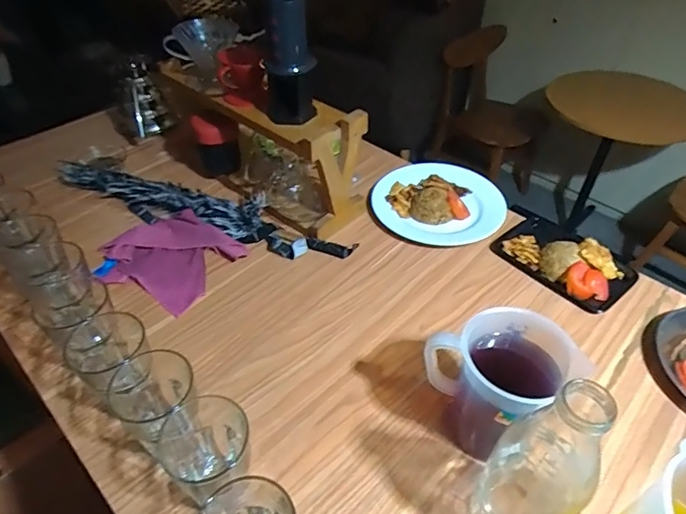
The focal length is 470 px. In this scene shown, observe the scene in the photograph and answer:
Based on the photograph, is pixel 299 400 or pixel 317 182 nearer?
pixel 299 400

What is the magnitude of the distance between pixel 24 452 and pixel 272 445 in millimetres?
800

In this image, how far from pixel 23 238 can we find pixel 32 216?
0.147 feet

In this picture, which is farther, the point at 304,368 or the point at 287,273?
the point at 287,273

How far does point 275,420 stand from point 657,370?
0.539 metres

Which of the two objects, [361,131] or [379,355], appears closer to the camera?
[379,355]

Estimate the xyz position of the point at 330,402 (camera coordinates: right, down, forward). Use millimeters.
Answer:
(-16, 197, 629)

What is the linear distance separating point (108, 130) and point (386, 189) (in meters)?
0.685

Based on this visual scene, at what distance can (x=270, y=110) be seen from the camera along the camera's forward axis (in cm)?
81.1

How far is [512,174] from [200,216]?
230.6 cm

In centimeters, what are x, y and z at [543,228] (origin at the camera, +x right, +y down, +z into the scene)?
(38.9, -5.6, 90.6)

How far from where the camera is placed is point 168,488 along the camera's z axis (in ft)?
1.786

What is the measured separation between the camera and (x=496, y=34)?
2.389 metres

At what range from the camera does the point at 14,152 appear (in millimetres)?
1041

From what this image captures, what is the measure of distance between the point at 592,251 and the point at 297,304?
1.606ft

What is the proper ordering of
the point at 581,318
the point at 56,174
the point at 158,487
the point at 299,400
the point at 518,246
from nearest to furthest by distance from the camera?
the point at 158,487
the point at 299,400
the point at 581,318
the point at 518,246
the point at 56,174

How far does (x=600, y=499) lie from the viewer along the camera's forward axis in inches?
21.68

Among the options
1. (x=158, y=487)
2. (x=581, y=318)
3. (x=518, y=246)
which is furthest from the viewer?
(x=518, y=246)

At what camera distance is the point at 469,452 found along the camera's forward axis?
1.890 feet

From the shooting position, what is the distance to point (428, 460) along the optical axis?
1.876 ft

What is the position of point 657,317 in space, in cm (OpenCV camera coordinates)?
(48.5, 9.3, 71.9)

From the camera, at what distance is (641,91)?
1.832m

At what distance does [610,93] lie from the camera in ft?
6.203
